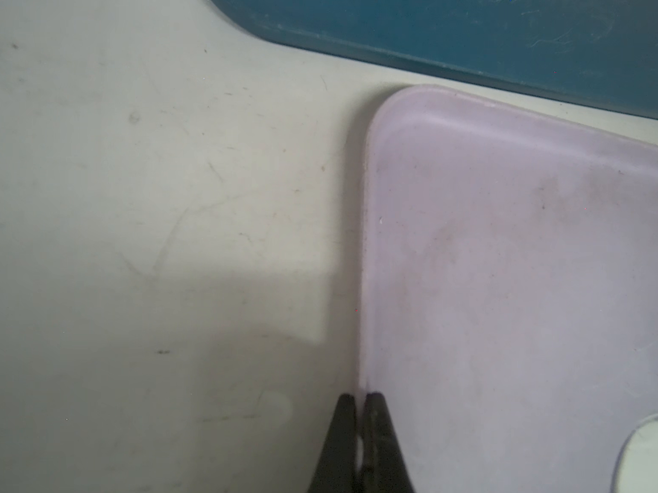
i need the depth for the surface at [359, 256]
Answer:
Its depth is about 10.3 cm.
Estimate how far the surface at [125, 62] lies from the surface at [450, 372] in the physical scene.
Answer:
~15.3 cm
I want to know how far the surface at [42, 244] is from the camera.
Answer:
9.2 cm, roughly.
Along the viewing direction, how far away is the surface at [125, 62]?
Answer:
That's 10.3 cm.
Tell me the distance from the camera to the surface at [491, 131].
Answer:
Around 12.3 cm.
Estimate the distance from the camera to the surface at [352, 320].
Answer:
About 10.4 cm.
